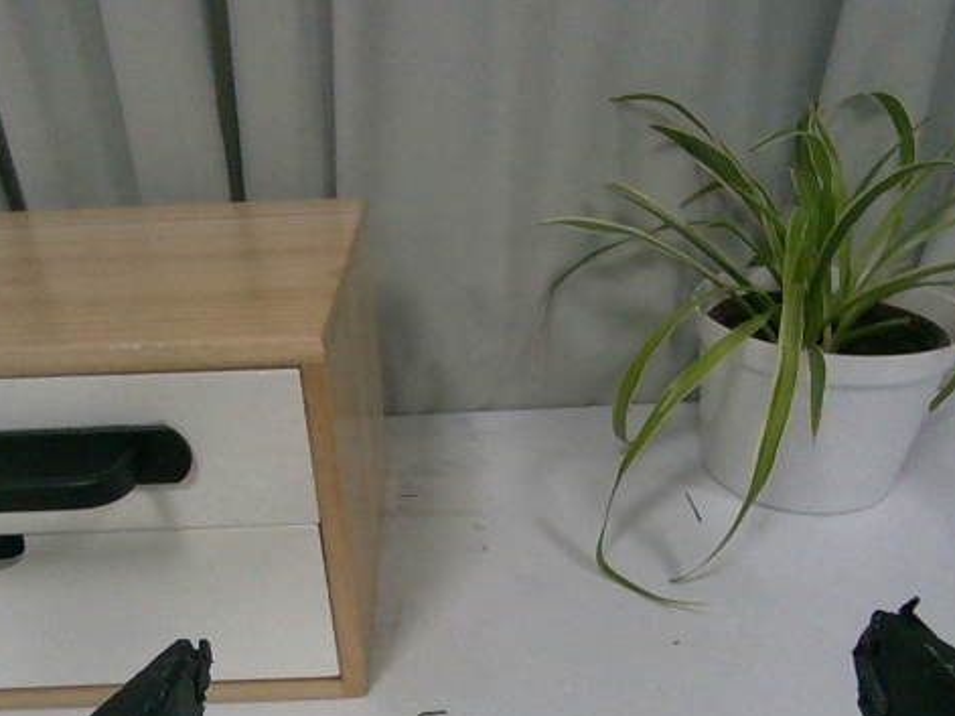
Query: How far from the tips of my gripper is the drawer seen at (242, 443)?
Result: 10.5 inches
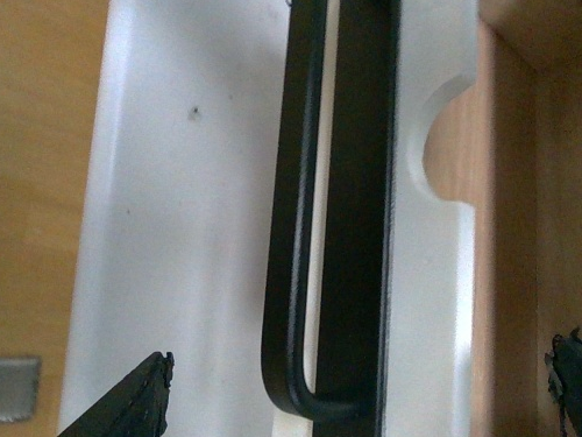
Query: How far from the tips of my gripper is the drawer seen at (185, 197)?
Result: 8.8 inches
